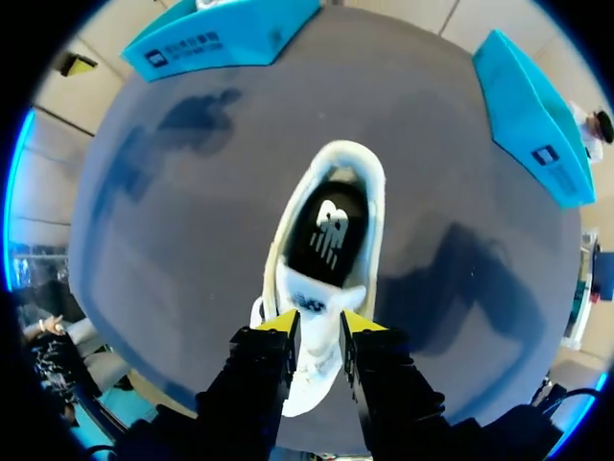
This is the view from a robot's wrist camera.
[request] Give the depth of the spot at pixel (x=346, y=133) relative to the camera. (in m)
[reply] 0.233 meters
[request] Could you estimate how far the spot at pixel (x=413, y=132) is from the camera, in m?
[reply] 0.233 meters
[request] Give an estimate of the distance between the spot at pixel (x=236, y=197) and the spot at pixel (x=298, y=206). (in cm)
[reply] 12.2 centimeters
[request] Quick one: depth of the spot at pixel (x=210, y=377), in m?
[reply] 0.219 meters
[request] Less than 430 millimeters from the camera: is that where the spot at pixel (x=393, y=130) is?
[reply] Yes
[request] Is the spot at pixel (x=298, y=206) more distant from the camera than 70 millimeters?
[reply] Yes
